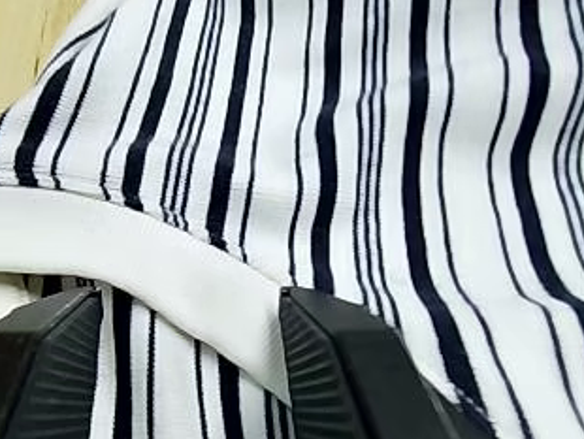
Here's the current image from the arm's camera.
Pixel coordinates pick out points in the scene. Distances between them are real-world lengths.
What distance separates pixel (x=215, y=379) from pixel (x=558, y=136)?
8.0 cm.
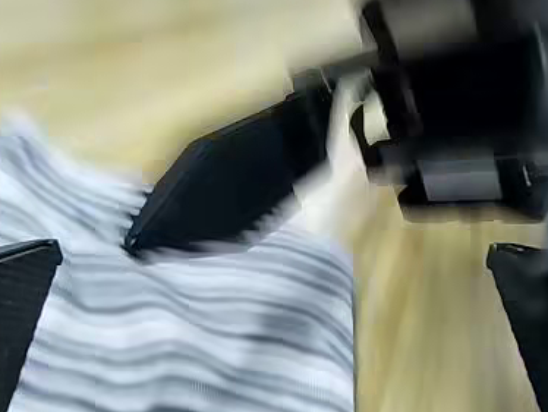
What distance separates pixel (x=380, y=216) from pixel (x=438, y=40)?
16.6 cm.
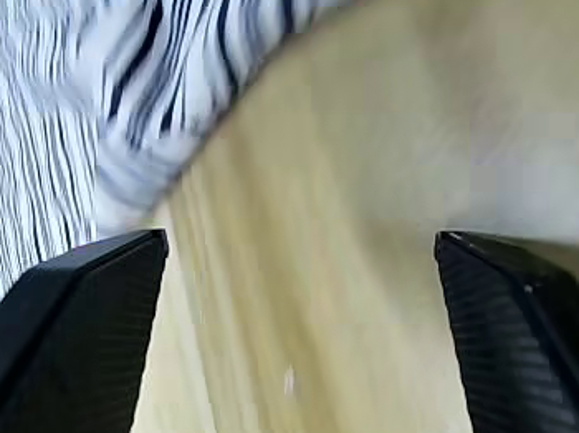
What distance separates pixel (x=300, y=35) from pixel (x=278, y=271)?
6.2 cm.
